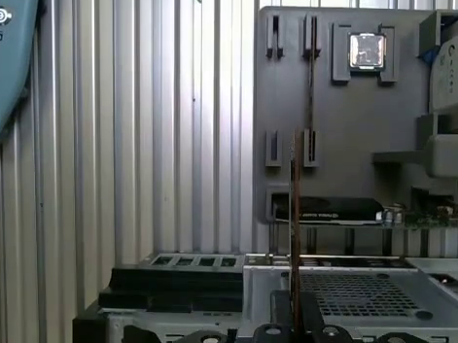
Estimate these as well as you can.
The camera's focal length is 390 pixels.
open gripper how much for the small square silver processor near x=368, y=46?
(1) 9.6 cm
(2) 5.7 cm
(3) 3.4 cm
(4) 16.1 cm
3

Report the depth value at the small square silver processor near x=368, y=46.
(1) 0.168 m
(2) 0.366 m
2

